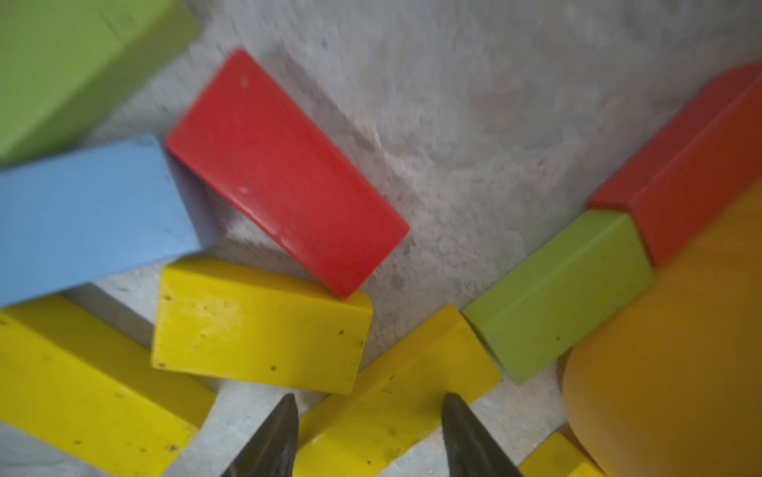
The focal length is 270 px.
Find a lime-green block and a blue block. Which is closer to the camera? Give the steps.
Lime-green block: pixel (588, 272), depth ≈ 9.0 cm
Blue block: pixel (104, 211), depth ≈ 6.6 cm
Depths: 6.6 < 9.0
Answer: blue block
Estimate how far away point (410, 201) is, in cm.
9.3
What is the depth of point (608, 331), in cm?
9.8
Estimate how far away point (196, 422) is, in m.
0.09
